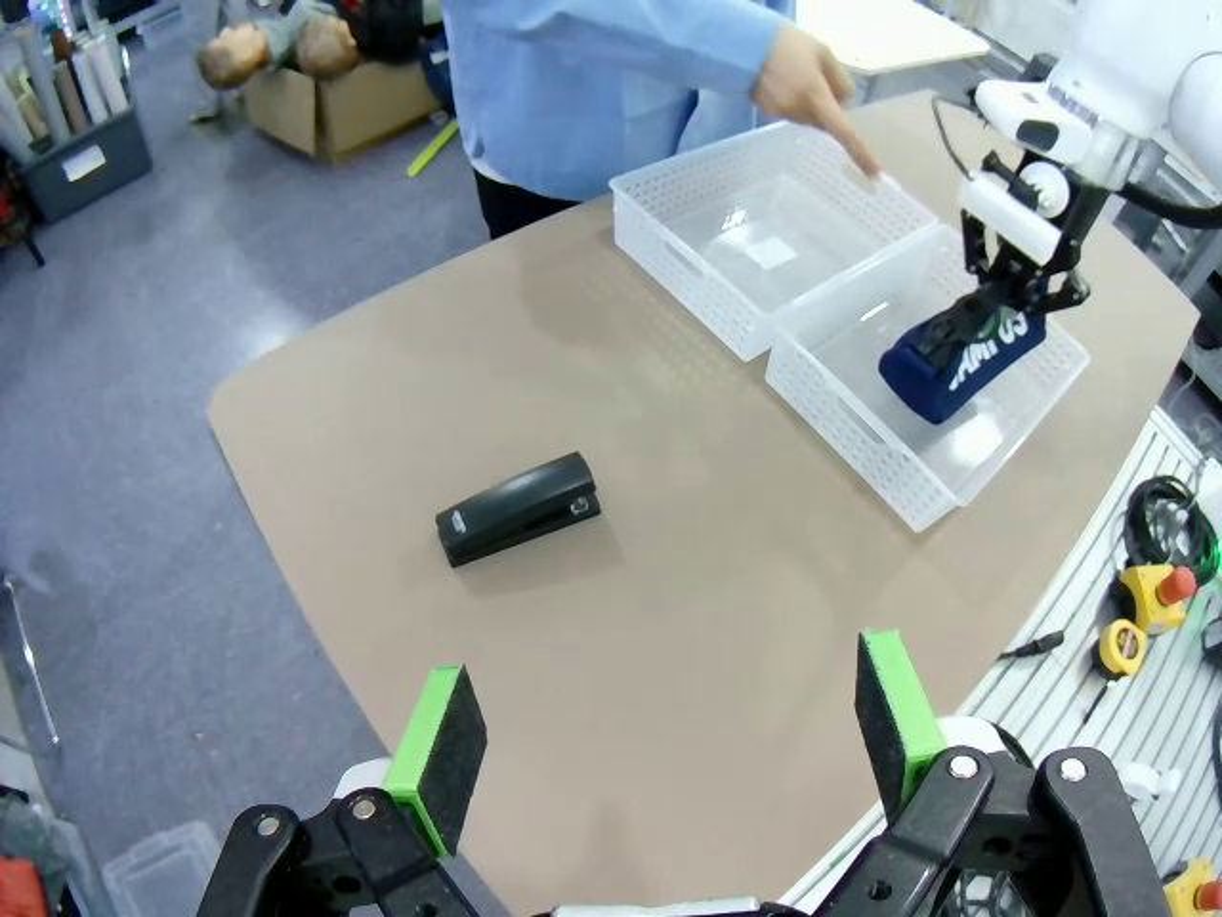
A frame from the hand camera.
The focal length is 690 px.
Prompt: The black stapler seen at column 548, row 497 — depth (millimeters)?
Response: 479 mm.

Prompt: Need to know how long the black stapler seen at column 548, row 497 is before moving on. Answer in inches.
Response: 4.5 in.

